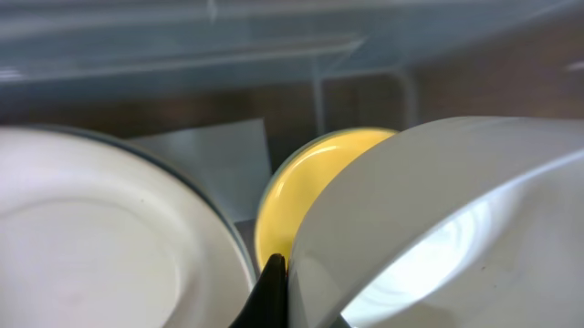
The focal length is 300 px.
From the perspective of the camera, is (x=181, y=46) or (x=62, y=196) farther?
(x=181, y=46)

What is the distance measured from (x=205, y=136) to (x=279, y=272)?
144 mm

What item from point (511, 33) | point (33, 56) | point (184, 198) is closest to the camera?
point (184, 198)

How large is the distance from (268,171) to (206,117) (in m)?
0.057

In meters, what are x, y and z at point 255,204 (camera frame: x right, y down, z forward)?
(-0.027, 0.029, 0.218)

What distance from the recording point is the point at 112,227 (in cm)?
17.8

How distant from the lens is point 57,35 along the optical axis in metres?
0.176

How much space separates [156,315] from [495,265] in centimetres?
19.8

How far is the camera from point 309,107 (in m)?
0.214

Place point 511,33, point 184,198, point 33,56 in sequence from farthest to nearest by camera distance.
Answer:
point 511,33
point 33,56
point 184,198

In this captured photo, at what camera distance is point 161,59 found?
7.45 inches

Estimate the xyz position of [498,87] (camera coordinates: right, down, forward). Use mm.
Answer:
(171, -65, 245)

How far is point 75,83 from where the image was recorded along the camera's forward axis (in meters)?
0.182

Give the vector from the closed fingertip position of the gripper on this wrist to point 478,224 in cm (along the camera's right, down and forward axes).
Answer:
(7.9, -0.9, 2.8)

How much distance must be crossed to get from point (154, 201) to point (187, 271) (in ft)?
0.179

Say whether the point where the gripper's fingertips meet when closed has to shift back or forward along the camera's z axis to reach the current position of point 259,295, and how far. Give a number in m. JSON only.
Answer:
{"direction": "back", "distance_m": 0.029}

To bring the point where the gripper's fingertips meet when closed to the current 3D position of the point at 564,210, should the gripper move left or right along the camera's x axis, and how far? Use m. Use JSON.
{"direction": "right", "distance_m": 0.101}

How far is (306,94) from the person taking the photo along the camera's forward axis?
0.695ft

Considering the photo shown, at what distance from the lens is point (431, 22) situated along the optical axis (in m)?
0.224

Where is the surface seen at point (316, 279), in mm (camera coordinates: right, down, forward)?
(5, 27, 69)

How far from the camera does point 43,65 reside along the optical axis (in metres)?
0.177

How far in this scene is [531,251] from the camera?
0.380 feet

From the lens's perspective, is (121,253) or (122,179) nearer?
(122,179)

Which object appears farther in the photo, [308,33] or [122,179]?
[308,33]

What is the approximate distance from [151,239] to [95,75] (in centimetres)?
10.8

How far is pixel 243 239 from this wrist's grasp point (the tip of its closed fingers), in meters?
0.133

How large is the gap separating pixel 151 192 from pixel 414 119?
0.641 feet
